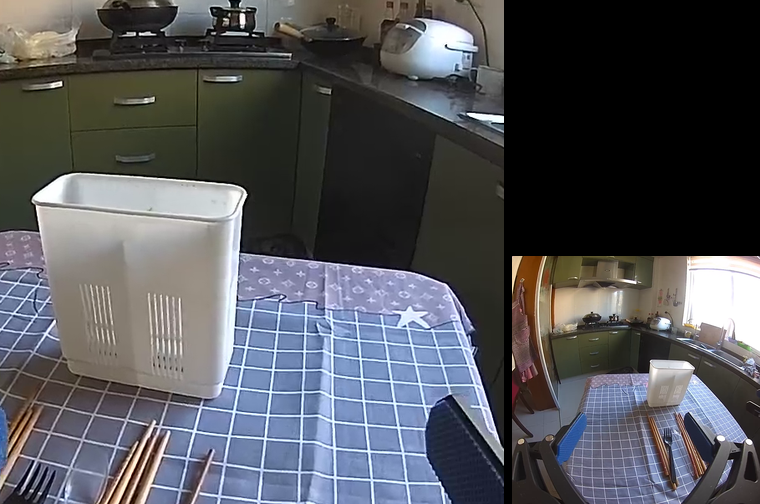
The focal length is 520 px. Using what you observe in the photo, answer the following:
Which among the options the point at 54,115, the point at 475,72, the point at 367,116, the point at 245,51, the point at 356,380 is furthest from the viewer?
the point at 245,51

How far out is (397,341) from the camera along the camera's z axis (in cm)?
47.4

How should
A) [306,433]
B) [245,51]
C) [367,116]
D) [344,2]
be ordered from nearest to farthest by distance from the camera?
[306,433] < [367,116] < [245,51] < [344,2]

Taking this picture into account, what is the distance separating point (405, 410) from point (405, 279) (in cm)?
21.9

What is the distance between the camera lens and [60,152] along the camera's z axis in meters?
1.79

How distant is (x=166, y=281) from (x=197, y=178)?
1.68 m

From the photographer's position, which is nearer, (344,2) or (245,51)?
(245,51)

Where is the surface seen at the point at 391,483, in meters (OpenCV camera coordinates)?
(0.100, 0.160, 0.326)

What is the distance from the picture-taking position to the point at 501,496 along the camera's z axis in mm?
77

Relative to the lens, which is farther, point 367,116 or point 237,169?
point 237,169

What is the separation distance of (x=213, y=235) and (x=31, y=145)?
1.67m

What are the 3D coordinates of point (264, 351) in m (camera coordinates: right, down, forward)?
(0.012, 0.088, 0.452)

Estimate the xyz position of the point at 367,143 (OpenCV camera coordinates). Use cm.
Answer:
(33.9, -31.4, 144.7)

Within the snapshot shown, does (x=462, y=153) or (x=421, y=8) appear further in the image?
(x=421, y=8)

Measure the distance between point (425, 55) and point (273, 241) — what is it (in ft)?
3.25

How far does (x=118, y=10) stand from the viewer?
5.755 ft

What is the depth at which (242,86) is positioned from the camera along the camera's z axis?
1.85m

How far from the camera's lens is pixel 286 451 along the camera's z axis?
347 mm

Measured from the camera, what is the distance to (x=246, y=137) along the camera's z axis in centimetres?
194.7

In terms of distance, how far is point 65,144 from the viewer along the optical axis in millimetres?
1780

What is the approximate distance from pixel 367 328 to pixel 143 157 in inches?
60.99

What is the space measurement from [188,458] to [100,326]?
11.9cm

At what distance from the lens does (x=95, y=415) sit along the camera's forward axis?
0.37 metres
